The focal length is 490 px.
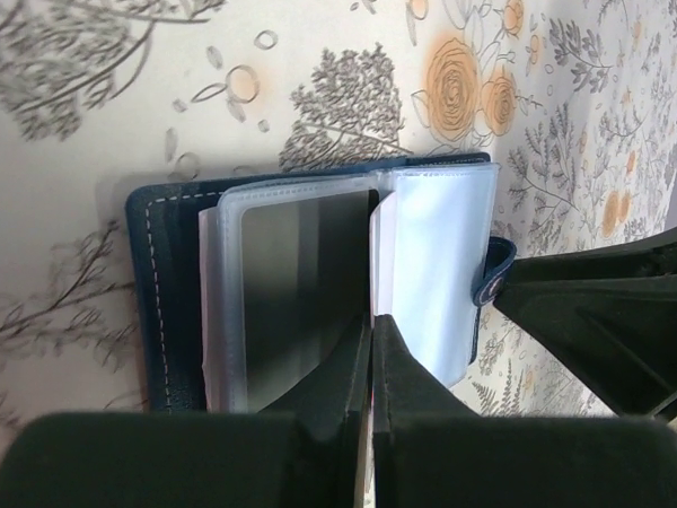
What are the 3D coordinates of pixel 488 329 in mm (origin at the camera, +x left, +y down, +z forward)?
(-81, 40, 254)

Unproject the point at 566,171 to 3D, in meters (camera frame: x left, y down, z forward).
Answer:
(-0.144, -0.052, 0.293)

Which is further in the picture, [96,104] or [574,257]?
[574,257]

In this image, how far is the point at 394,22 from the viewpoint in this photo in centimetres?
16.0

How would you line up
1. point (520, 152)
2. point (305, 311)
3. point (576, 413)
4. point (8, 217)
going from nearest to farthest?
point (8, 217) → point (305, 311) → point (520, 152) → point (576, 413)

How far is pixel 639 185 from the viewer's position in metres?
0.431

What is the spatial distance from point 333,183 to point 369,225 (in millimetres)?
20

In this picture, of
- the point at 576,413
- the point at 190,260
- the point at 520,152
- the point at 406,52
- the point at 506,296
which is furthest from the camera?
the point at 576,413

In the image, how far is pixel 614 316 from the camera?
0.654ft

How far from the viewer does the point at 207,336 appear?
12.4 cm

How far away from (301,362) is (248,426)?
113 millimetres

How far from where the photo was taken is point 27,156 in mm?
97

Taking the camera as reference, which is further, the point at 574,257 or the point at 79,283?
the point at 574,257

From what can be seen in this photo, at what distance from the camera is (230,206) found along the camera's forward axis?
11.5cm

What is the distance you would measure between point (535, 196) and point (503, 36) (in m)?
0.094

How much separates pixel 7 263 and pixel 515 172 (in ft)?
0.709

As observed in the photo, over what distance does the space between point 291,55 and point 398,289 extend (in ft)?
0.275

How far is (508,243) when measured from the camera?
0.228m

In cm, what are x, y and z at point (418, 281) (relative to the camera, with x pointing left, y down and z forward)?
(-3.0, 1.0, 18.0)

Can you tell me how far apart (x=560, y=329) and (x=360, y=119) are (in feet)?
0.433

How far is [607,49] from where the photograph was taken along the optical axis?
306 millimetres

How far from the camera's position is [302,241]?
0.135m
